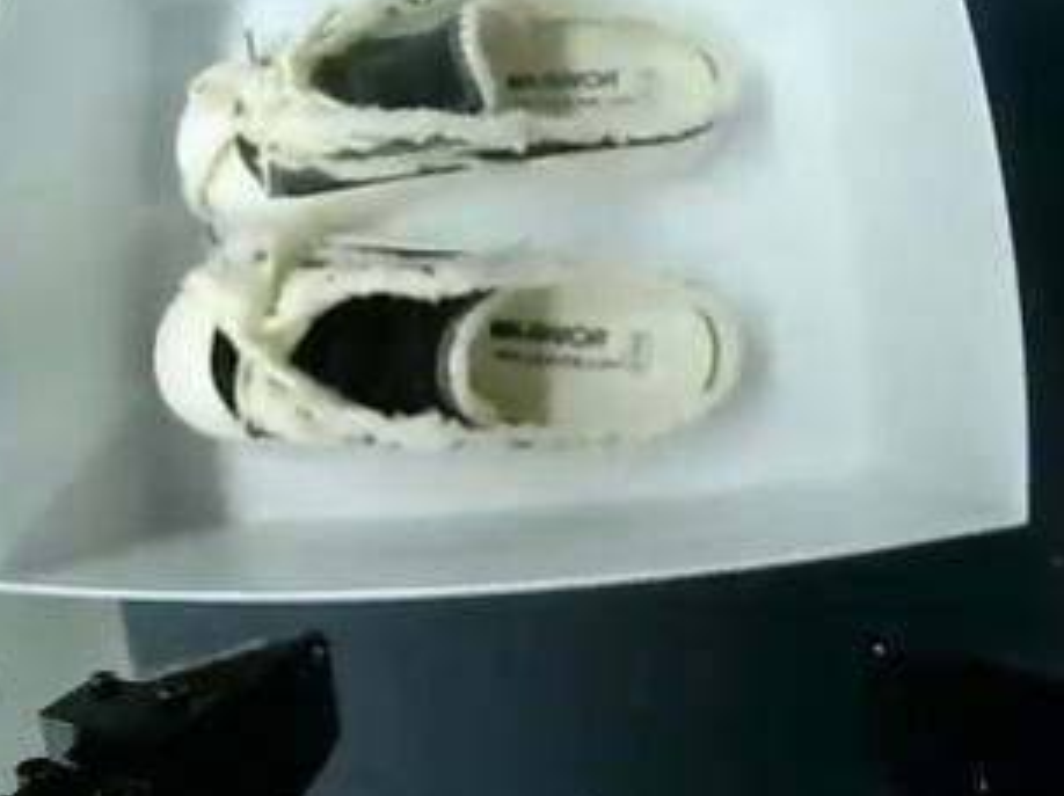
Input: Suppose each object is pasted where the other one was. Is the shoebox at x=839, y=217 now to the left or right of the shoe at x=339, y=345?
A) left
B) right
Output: A)
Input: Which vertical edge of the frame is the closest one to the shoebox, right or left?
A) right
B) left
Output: A)
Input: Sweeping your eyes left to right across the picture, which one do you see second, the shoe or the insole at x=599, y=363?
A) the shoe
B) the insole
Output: B)
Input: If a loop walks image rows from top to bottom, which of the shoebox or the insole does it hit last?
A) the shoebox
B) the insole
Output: B)
